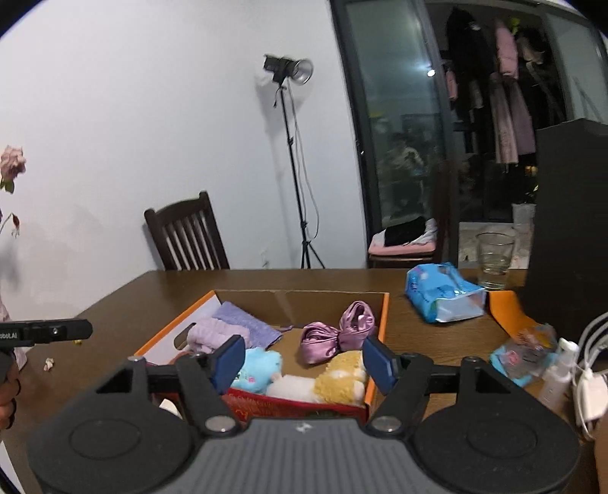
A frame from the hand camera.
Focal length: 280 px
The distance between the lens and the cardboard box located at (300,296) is 0.5 m.
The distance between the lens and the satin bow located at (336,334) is 0.4 m.
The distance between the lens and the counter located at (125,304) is 0.7 m.
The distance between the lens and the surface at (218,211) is 1.4 m.
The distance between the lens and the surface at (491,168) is 2.5 m.
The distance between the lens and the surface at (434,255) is 1.5 m.
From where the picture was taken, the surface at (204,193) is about 1.2 m away.
